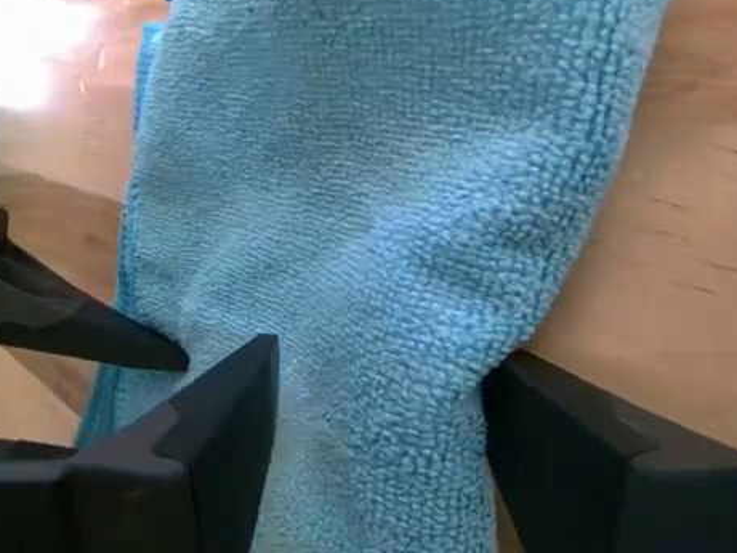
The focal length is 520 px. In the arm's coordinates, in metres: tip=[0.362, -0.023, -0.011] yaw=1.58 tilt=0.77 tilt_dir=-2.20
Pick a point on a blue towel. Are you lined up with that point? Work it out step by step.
Blue towel: pixel (383, 114)
Spot straight below the gripper: (381, 354)
Error right in the image ≈ 0.000 m
Error up in the image ≈ 0.052 m
Image right, in the arm's axes = (cos(yaw), sin(yaw)) = (cos(1.58), sin(1.58)) = (-0.009, 1.000)
Image up, in the arm's axes = (-sin(yaw), cos(yaw)) = (-1.000, -0.009)
Move = error right × image right + error up × image up = 0.000 × (-0.009, 1.000) + 0.052 × (-1.000, -0.009) = (-0.052, 0.000) m
Goal = tip + move = (0.362, -0.023) + (-0.052, 0.000) = (0.310, -0.023) m
Length of the move = √((-0.052)² + 0.000²) = 0.052 m
Lined up (within 0.02 m)? 0.052 ≥ 0.02, so no
